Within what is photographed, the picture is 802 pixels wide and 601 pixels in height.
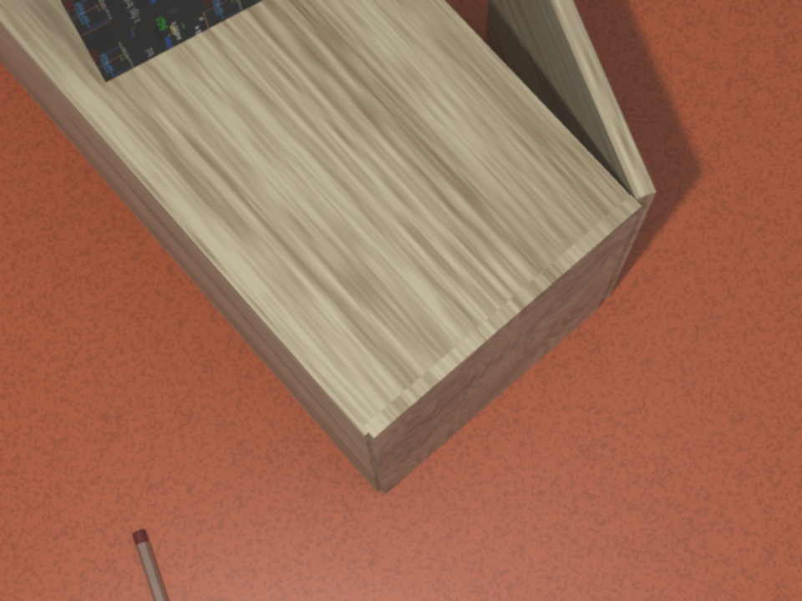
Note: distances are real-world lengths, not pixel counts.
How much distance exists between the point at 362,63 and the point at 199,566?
44.4 cm

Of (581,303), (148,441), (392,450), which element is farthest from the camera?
(148,441)

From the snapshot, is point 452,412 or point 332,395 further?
point 452,412

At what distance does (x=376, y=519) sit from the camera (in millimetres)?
1342

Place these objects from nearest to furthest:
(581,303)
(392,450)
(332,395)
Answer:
1. (332,395)
2. (392,450)
3. (581,303)

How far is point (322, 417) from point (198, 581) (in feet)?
0.59

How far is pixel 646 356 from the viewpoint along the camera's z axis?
4.492 feet

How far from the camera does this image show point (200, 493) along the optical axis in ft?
4.43

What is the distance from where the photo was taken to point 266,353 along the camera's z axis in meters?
1.27

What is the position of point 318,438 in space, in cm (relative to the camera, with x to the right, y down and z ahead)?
(-6.5, 11.0, 135.8)

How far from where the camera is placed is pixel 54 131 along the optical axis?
142.1cm

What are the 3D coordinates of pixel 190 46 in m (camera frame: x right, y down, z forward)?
(-0.138, -0.167, 1.122)

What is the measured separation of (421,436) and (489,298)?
174 mm

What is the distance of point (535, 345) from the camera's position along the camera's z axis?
1.27 metres

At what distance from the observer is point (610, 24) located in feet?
4.71

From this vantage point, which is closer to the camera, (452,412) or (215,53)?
(215,53)

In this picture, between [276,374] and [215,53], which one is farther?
[276,374]

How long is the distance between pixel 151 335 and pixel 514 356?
1.040ft

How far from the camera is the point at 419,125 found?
3.631ft

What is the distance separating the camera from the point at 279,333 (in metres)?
1.08

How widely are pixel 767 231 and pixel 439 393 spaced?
16.13 inches

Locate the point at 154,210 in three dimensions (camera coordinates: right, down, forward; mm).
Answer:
(-170, -62, 1179)

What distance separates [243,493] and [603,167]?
406 millimetres
